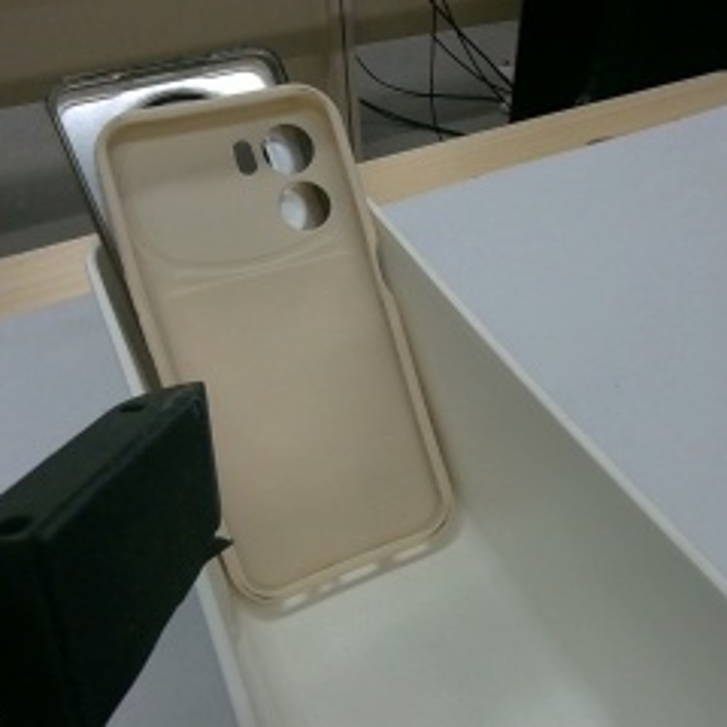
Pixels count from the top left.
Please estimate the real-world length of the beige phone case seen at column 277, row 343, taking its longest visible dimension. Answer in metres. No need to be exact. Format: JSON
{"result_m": 0.17}
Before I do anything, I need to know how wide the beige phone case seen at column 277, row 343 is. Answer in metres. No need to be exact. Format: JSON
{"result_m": 0.08}
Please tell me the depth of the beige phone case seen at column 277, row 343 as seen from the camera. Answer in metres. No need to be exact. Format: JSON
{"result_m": 0.23}
